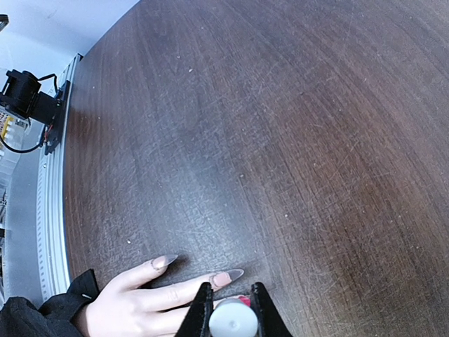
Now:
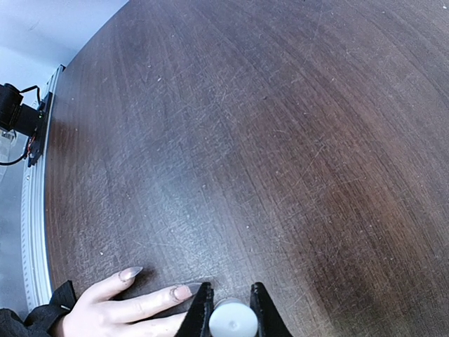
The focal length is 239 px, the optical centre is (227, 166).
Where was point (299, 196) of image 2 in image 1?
[335, 187]
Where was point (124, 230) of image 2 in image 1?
[155, 218]
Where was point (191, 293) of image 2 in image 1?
[231, 280]
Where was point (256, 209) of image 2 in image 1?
[294, 199]
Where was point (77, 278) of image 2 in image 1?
[100, 266]
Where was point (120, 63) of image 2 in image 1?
[145, 53]
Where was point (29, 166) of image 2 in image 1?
[46, 153]
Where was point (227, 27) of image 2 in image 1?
[259, 22]
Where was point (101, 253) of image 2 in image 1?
[128, 241]
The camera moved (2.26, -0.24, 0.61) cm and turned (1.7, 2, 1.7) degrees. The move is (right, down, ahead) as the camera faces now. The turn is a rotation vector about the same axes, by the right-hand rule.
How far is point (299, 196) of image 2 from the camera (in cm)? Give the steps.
In image 1: (335, 187)
Lens distortion: too large to triangulate
Depth by eye: about 14.3 cm
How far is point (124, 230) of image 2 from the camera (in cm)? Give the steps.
In image 1: (155, 218)
Lens distortion: too large to triangulate
Depth by eye: about 20.2 cm
